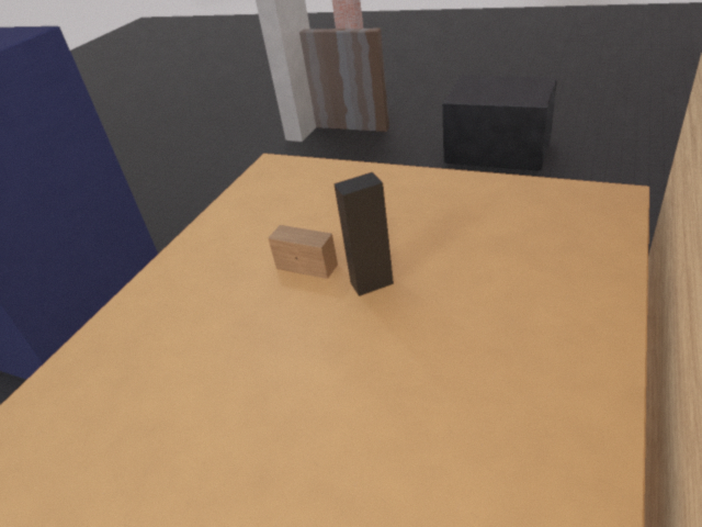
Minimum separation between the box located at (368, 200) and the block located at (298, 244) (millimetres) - 38 millimeters
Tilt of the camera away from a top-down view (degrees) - 52 degrees
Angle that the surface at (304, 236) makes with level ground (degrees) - 0 degrees
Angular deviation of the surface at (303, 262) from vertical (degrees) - 0 degrees
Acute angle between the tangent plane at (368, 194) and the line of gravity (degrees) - 0 degrees
